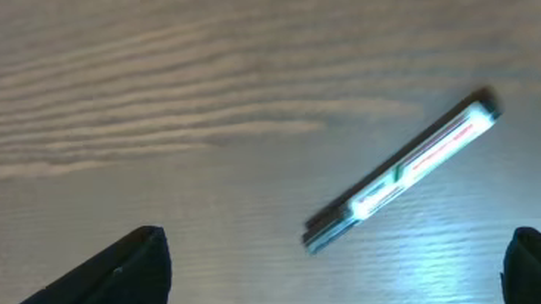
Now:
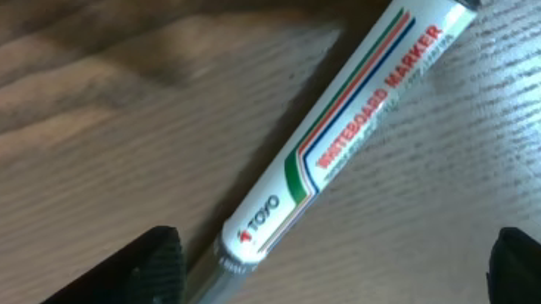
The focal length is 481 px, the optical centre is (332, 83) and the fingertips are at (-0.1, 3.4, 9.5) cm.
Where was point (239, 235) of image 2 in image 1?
[359, 199]
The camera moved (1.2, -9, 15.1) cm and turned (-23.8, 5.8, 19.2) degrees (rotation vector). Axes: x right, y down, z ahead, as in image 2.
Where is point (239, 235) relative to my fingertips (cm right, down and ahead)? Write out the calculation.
Match in image 1: (359, 199)
Lens distortion: small
Without the rotation = (359, 199) rotated by (23.8, -5.8, -19.2) degrees = (313, -7)
Shift in y = -7 - 235 = -242 px
Pixels from centre = -7 - 83 = -90 px
Depth = (focal length · move down - pixels from centre · move ahead) / shift = (481 · (-9) - (-90) · 15.1) / (-242) = (-4329 - (-1359)) / (-242) = -2970 / (-242) = 12.3 cm
Right of the camera = (x - centre x) · depth / focal length = (239 - 332) · 12.3 / 481 = -2.4 cm
Down from the camera = (y - centre y) · depth / focal length = (235 - 83) · 12.3 / 481 = 3.9 cm
From the fingertips = (right, down, depth) - fingertips = (-2.4, 3.9, 12.3) - (-0.1, 3.4, 9.5) = (-2.3, 0.5, 2.8) cm
Between the fingers? no
